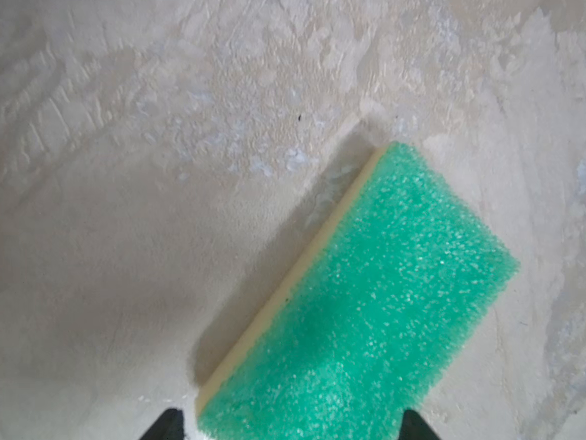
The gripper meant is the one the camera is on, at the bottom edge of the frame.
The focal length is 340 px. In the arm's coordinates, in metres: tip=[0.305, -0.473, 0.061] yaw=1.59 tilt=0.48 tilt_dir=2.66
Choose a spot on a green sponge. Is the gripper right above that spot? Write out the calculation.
Green sponge: at (373, 313)
Where the gripper would land: (280, 390)
Offset right in the image ≈ 0.033 m
Offset up in the image ≈ 0.022 m
Image right, in the arm's axes = (cos(yaw), sin(yaw)) = (cos(1.59), sin(1.59)) = (-0.019, 1.000)
Image up, in the arm's axes = (-sin(yaw), cos(yaw)) = (-1.000, -0.019)
Move = offset right × image right + offset up × image up = 0.033 × (-0.019, 1.000) + 0.022 × (-1.000, -0.019) = (-0.023, 0.033) m
Target = tip + move = (0.305, -0.473) + (-0.023, 0.033) = (0.282, -0.440) m
Length of the move = √((-0.023)² + 0.033²) = 0.040 m
Lined up (within 0.02 m)? 0.040 ≥ 0.02, so no
